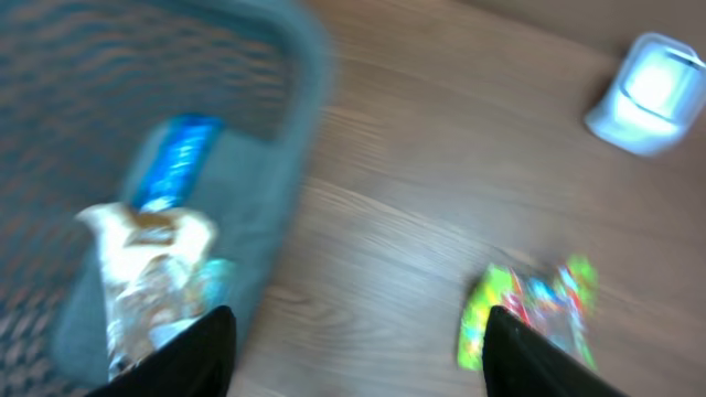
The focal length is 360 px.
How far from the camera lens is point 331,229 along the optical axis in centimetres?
50.6

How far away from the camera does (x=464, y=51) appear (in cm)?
58.0

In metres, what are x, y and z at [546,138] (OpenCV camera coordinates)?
(0.296, -0.095, 0.550)

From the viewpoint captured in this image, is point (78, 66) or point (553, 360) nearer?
point (553, 360)

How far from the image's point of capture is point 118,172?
459mm

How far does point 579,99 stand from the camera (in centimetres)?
56.7

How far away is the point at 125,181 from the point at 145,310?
0.174 metres

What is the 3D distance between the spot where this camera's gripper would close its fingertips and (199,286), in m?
0.384

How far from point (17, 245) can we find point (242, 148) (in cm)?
26.4

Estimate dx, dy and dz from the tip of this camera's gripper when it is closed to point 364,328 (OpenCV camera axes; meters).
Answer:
(0.014, 0.137, 0.382)

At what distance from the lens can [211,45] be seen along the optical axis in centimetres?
32.9

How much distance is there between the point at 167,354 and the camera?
0.068m

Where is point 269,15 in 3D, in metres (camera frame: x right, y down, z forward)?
(-0.063, -0.137, 0.265)

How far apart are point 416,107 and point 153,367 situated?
53.7 cm

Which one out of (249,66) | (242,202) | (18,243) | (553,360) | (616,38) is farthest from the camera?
(616,38)

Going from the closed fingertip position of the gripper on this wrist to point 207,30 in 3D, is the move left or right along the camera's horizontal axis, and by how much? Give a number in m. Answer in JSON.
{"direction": "left", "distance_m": 0.126}

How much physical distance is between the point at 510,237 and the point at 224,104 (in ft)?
1.394

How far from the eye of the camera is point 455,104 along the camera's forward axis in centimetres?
55.8

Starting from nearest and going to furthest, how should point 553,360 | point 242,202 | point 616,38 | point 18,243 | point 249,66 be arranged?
point 553,360, point 249,66, point 18,243, point 242,202, point 616,38

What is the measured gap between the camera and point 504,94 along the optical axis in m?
0.565

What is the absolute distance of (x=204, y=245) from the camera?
0.425m

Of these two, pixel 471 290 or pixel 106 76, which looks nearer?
pixel 106 76

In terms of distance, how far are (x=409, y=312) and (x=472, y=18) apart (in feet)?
1.594

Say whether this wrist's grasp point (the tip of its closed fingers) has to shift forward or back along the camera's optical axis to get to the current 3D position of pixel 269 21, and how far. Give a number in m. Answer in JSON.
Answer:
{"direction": "forward", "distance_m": 0.172}

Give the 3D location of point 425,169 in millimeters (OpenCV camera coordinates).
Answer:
(105, -46, 532)

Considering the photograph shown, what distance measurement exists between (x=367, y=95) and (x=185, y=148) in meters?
0.275

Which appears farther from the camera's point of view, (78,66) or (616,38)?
(616,38)
